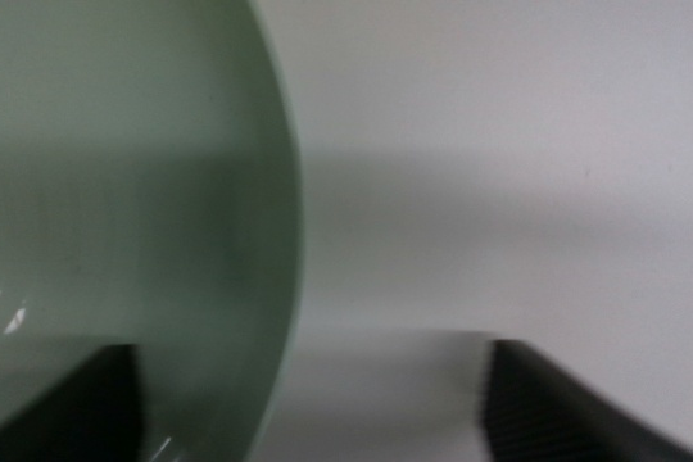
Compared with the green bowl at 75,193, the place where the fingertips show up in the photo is lower.
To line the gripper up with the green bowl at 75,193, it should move 0.05m left and 0.04m up.
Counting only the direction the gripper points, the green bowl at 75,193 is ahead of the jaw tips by 0.02m.
